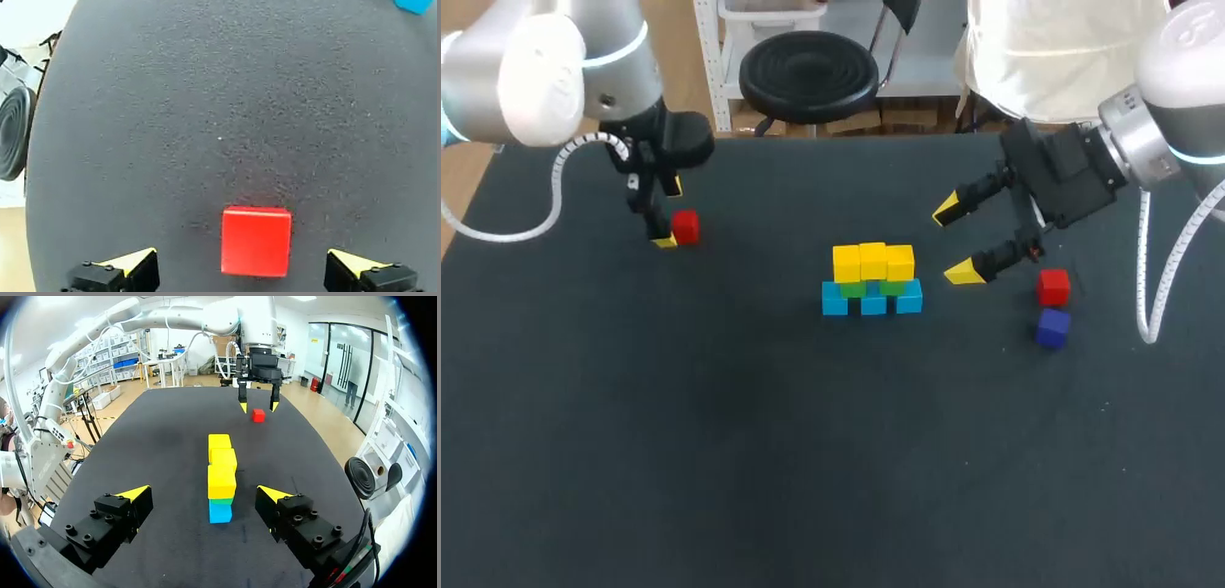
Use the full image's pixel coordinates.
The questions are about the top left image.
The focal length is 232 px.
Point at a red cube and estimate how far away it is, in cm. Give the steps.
Position in the image: (254, 241)
Edges: (222, 241), (291, 243)
Size in the image = sqrt((291 - 222)^2 + (243 - 241)^2) = 69 px
Actual size ≈ 3.2 cm
Depth = focal length * actual size / size in the image = 232 * 3.2 / 69 = 10.8 cm
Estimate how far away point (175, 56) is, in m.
0.145
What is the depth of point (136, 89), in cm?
14.6
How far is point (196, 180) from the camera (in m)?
0.138
